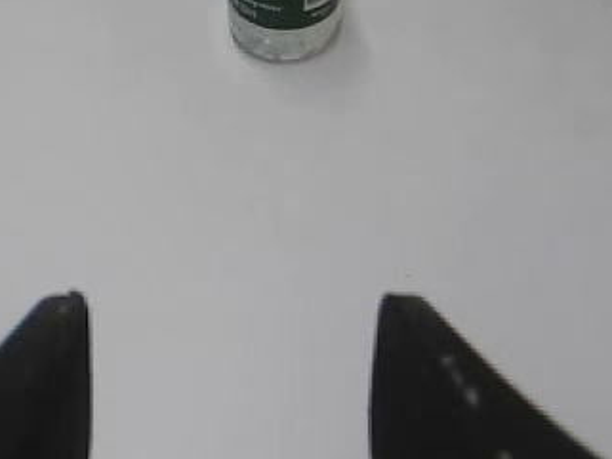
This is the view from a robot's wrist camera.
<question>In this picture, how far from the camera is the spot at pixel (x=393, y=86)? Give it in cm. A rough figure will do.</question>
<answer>47</answer>
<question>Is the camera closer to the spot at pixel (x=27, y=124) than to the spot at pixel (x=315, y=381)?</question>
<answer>No.</answer>
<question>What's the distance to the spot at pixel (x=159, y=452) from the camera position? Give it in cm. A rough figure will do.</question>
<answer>36</answer>
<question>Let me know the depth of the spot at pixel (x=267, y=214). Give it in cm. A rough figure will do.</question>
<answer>42</answer>
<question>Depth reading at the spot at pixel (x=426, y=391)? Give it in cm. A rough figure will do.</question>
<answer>10</answer>
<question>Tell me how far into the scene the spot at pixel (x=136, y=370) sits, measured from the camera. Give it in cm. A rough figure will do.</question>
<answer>38</answer>
